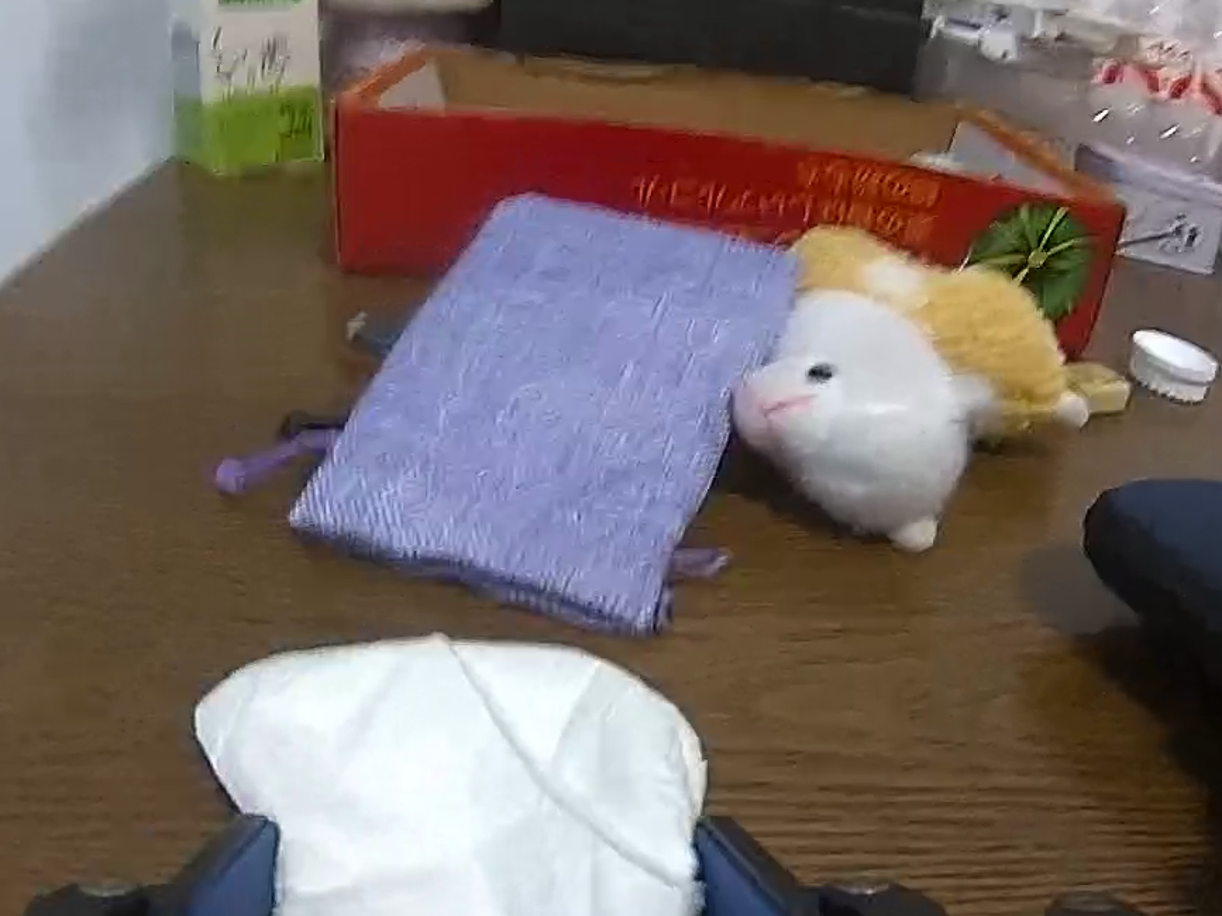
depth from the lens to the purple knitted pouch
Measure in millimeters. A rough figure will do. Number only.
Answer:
258
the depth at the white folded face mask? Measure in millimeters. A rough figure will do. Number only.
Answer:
148
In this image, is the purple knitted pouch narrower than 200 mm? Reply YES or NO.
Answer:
YES.
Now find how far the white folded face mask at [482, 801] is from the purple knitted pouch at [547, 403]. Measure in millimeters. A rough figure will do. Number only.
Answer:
135
